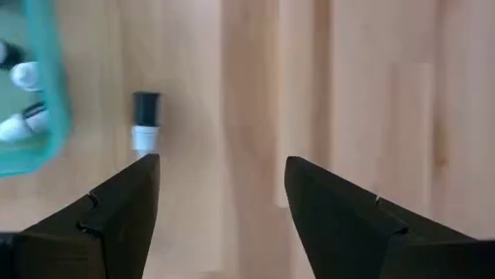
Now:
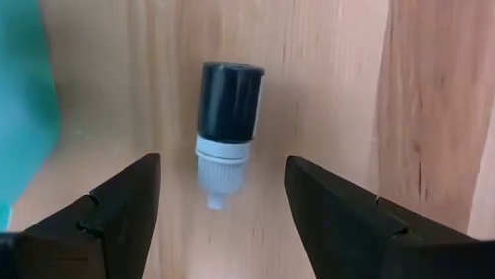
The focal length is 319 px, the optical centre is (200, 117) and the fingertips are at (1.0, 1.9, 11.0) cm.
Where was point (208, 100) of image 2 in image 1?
[137, 108]
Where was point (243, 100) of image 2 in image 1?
[151, 105]
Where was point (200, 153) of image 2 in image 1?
[133, 129]
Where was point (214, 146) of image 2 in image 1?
[140, 128]
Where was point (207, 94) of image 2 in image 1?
[137, 105]
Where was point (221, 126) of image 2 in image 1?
[141, 116]
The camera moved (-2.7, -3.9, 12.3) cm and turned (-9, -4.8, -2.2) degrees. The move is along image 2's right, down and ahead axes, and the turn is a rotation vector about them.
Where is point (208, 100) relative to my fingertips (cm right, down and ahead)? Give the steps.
Same point in image 1: (137, 108)
Lens distortion: small
Corrected for the turn = (137, 108) rotated by (9, 4.8, 2.2) degrees = (165, 56)
Disparity in y = 56 - 100 = -44 px
Pixels from centre = 56 - 117 = -61 px
Depth = (focal length * move down - pixels from centre * move ahead) / disparity = (319 * (-3.9) - (-61) * 12.3) / (-44) = (-1244.1 - (-750.3)) / (-44) = -493.8 / (-44) = 11.2 cm
Right of the camera = (x - centre x) * depth / focal length = (208 - 200) * 11.2 / 319 = 0.3 cm
Down from the camera = (y - centre y) * depth / focal length = (100 - 117) * 11.2 / 319 = -0.6 cm
From the fingertips = (right, down, depth) - fingertips = (0.3, -0.6, 11.2) - (1.0, 1.9, 11.0) = (-0.7, -2.5, 0.2) cm
Between the fingers? no
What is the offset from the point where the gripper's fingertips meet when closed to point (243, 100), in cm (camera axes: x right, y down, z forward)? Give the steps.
Same point in image 1: (151, 105)
Lens distortion: small
Corrected for the turn = (151, 105) rotated by (9, 4.8, 2.2) degrees = (179, 53)
Disparity in x = 179 - 243 = -64 px
Pixels from centre = 179 - 200 = -21 px
Depth = (focal length * move right - pixels from centre * move ahead) / disparity = (319 * (-2.7) - (-21) * 12.3) / (-64) = (-861.3 - (-258.3)) / (-64) = -603 / (-64) = 9.4 cm
Right of the camera = (x - centre x) * depth / focal length = (243 - 200) * 9.4 / 319 = 1.3 cm
Down from the camera = (y - centre y) * depth / focal length = (100 - 117) * 9.4 / 319 = -0.5 cm
From the fingertips = (right, down, depth) - fingertips = (1.3, -0.5, 9.4) - (1.0, 1.9, 11.0) = (0.3, -2.4, -1.6) cm
Between the fingers? no
